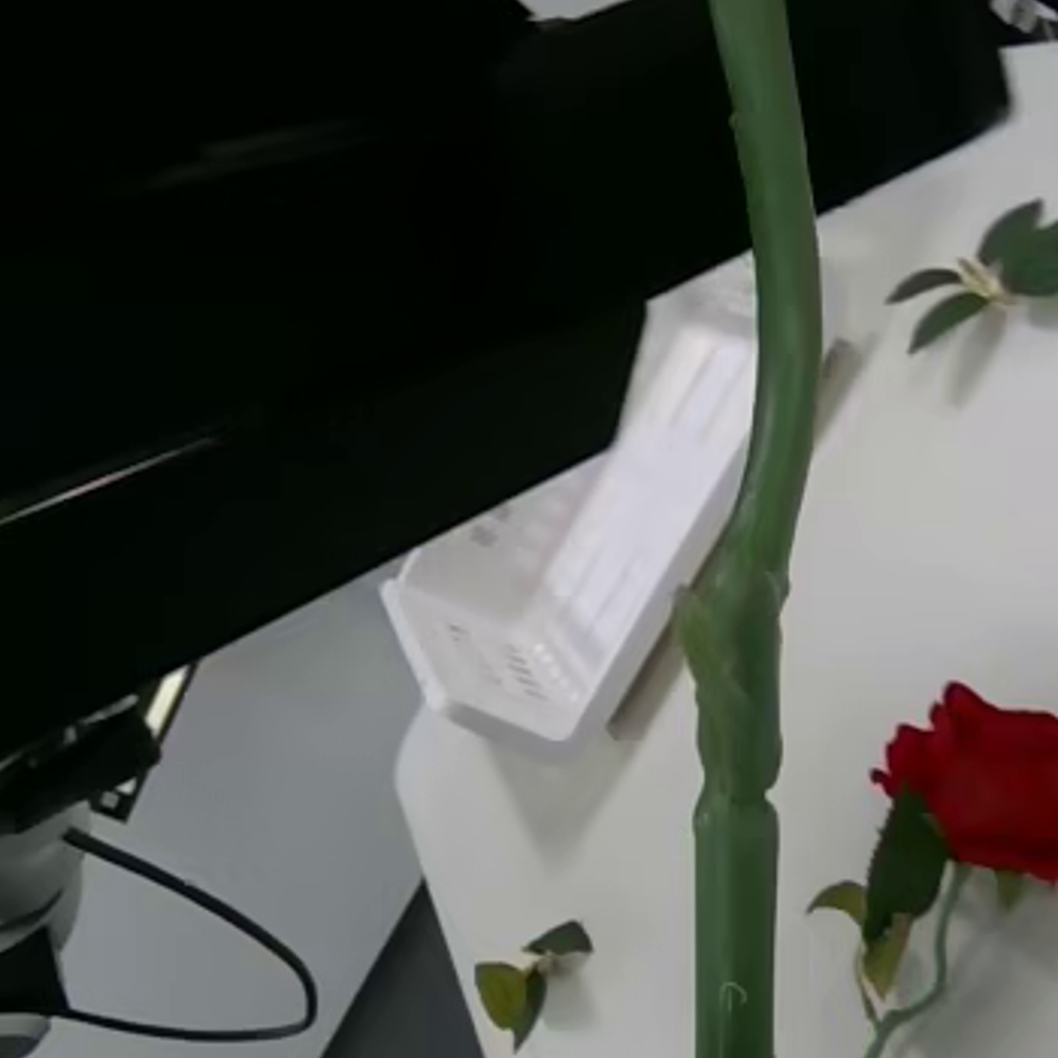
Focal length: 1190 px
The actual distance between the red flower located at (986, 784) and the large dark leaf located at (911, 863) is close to 1.6 inches.
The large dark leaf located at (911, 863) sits 17.4 inches from the camera.
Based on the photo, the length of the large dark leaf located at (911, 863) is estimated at 1.9 inches.
